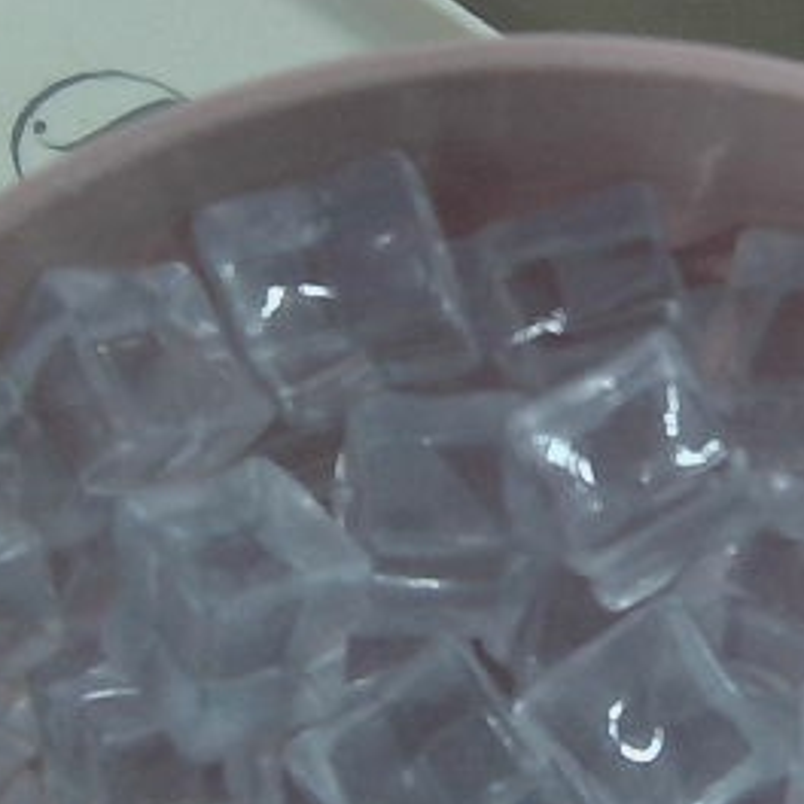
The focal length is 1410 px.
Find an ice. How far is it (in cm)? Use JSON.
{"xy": [622, 458], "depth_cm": 16.0}
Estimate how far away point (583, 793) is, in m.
0.16
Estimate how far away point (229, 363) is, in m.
0.15
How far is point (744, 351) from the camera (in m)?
0.16
